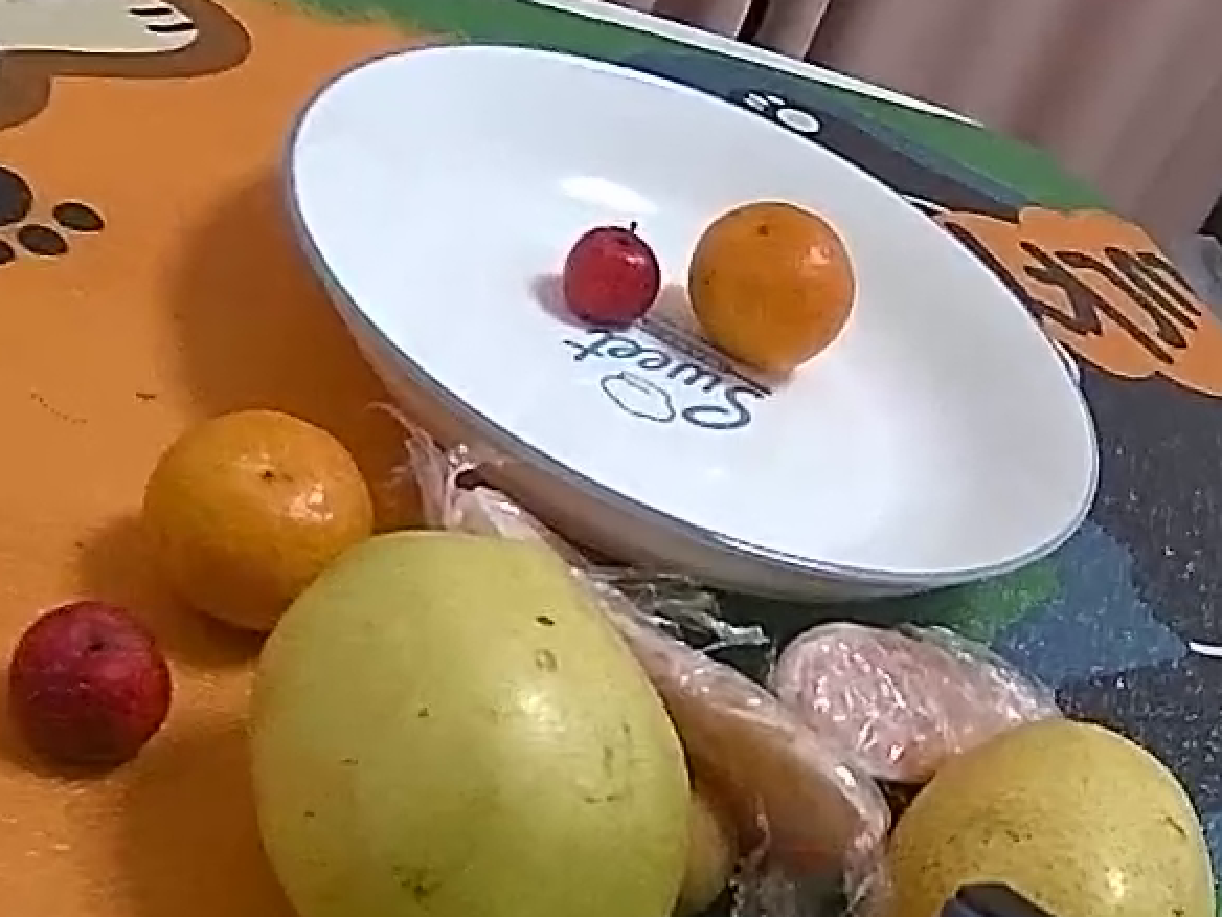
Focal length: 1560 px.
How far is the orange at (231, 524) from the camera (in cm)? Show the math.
Physical size ≈ 3.8 cm
Edge pixels: (171, 582), (327, 433)
Size in pixels = √((327 − 171)² + (582 − 433)²) = 216 px
Distance from the camera = focal length × physical size / size in pixels = 1560 × 3.8 / 216 = 27.4 cm
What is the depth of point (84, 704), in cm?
24.1
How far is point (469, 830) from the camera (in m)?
0.200
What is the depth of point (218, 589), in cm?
26.7
